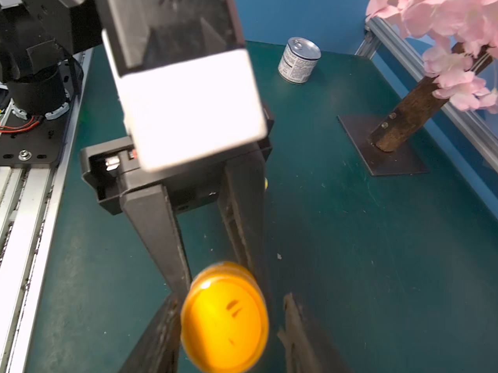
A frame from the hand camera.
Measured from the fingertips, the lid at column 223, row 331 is 6 mm away.
